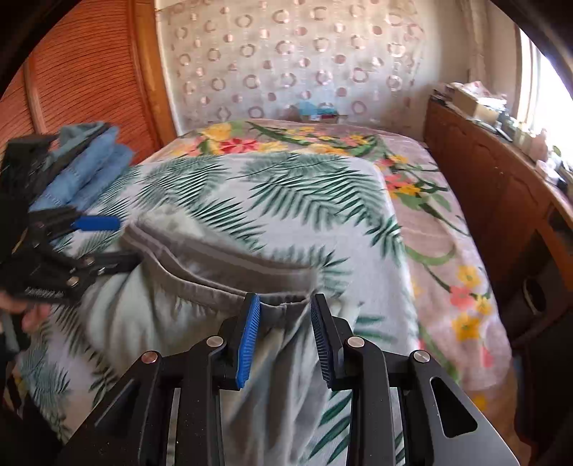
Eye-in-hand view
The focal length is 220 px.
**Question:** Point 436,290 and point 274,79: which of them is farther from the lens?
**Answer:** point 274,79

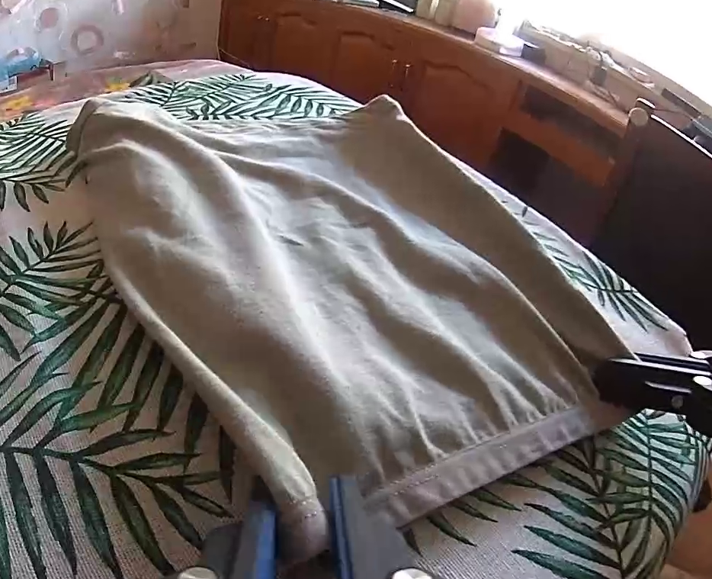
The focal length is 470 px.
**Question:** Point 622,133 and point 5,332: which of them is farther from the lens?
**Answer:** point 622,133

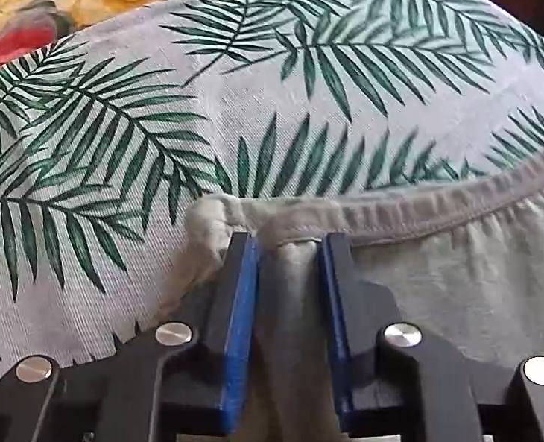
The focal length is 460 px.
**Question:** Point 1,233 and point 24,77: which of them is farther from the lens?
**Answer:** point 24,77

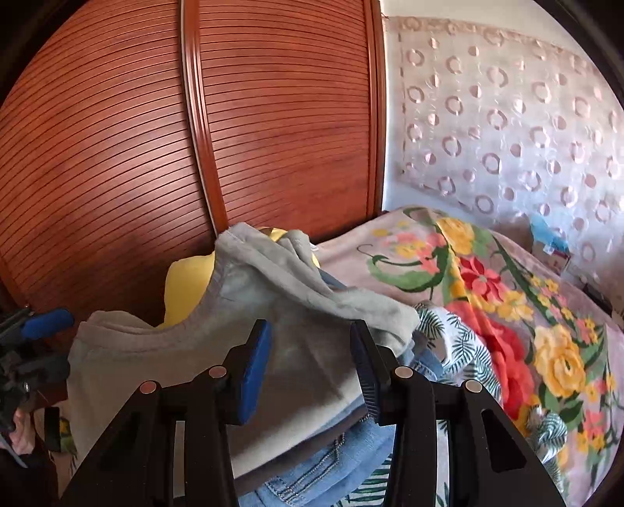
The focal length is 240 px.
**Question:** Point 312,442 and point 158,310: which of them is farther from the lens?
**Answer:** point 158,310

